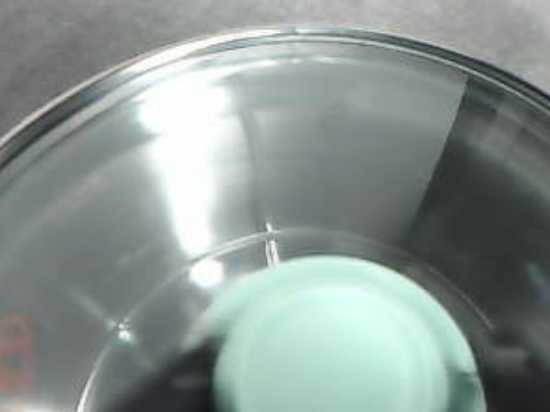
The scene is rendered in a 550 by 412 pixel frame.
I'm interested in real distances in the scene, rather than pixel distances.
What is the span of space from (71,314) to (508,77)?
10.0 centimetres

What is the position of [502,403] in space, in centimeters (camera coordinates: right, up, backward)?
(2.9, -2.5, -10.7)

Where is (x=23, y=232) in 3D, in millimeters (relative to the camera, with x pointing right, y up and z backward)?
(-47, -5, -165)

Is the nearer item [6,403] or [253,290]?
[253,290]

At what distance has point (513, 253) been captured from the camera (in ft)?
0.560

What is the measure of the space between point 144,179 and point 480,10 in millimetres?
217

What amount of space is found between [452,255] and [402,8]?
190mm

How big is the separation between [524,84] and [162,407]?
0.106 meters

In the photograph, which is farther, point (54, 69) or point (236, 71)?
point (54, 69)

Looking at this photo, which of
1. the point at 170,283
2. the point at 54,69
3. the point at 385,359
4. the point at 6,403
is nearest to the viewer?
the point at 385,359

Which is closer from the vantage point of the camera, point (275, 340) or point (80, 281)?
point (275, 340)

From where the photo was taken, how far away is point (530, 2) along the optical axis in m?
0.344

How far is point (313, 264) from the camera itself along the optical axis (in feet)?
0.405

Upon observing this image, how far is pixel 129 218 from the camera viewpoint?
17.5 centimetres

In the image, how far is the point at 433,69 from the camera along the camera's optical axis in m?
0.172

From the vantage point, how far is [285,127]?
0.177 meters

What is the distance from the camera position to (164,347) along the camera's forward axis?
0.180m

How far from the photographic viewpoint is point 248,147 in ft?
0.583

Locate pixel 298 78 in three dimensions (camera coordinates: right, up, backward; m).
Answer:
(0.005, 0.026, -0.173)

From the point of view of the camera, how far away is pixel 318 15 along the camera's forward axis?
1.125 ft

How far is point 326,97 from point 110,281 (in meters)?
0.058

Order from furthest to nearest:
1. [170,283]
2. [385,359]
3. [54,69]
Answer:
1. [54,69]
2. [170,283]
3. [385,359]

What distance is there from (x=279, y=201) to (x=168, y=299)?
0.031 meters
